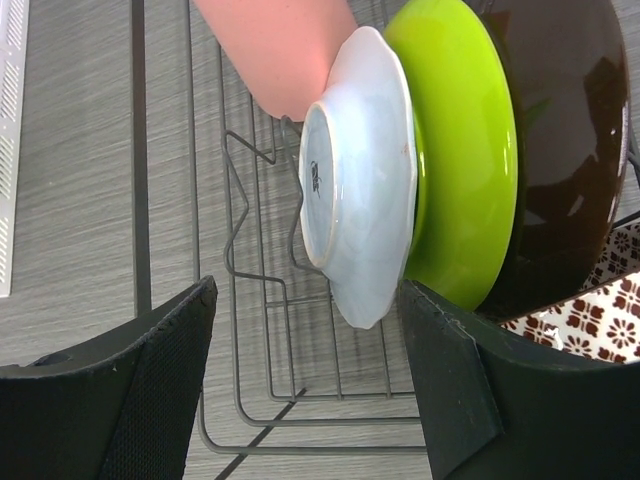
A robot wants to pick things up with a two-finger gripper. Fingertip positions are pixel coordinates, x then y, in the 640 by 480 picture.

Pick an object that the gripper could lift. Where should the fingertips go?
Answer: [[364, 426], [369, 471]]

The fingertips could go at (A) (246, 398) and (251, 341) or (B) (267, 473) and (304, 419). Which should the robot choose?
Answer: B

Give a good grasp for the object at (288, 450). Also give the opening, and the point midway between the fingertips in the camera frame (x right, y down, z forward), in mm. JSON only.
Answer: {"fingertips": [[274, 464], [299, 429]], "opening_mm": 28, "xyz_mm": [-22, 130, 247]}

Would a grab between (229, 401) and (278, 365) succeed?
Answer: Yes

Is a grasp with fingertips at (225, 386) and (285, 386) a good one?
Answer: Yes

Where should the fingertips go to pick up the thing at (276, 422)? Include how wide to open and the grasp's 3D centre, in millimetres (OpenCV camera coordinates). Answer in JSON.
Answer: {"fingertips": [[230, 373], [284, 373]], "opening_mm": 40, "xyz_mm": [-44, 90, 267]}

